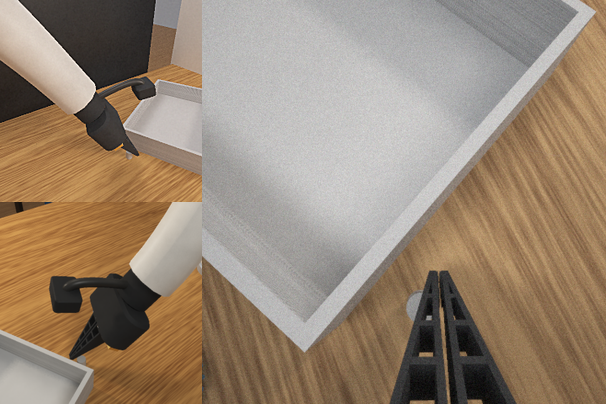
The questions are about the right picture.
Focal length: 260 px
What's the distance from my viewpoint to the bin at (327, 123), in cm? 19.6
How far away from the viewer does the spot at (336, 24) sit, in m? 0.218
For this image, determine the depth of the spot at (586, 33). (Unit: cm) 21.3
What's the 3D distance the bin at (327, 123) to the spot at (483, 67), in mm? 128
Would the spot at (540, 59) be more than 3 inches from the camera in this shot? yes
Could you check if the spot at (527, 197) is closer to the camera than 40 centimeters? yes
